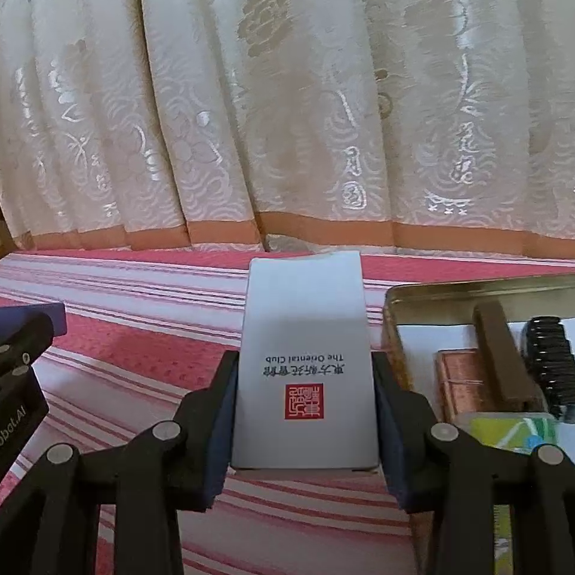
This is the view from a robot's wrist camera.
Any idea how wide the white box is? Tell me briefly.
The white box: about 4.0 cm.
Would you say the white box or the metal tin is farther from the camera? Tell me briefly.
The metal tin is farther.
